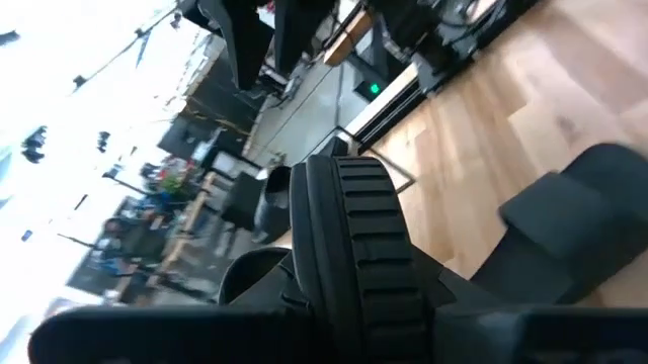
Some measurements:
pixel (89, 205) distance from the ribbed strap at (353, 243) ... 4.7 metres.
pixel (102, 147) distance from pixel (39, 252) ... 1.4 metres.
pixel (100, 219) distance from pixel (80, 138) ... 1.0 metres.
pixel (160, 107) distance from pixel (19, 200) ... 1.9 metres.
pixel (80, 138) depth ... 3.9 metres.
